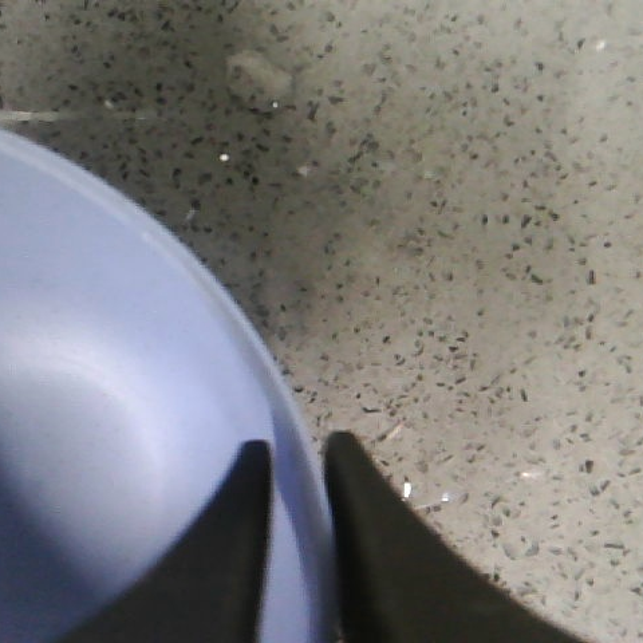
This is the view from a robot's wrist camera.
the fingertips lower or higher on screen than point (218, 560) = Higher
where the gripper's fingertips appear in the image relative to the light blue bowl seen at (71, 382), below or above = Below
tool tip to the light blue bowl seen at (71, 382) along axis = 4.3 centimeters
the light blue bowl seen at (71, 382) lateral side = Left
